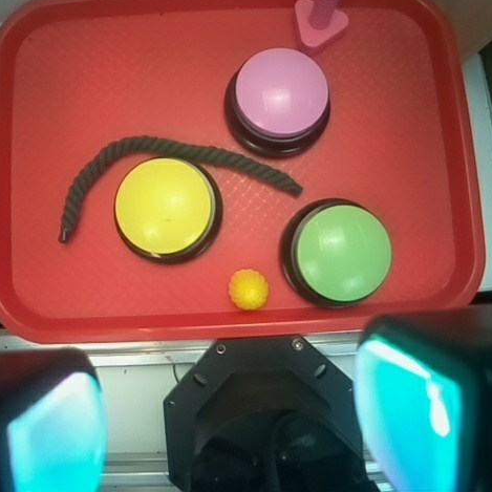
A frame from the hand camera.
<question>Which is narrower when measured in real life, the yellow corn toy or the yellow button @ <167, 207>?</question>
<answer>the yellow corn toy</answer>
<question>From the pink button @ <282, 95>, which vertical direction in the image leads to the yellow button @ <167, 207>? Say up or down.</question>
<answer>down</answer>
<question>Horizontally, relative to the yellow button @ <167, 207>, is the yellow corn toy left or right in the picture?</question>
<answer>right</answer>
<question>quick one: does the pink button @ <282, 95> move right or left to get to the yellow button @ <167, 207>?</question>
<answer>left</answer>
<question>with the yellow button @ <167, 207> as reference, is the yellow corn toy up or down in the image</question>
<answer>down</answer>
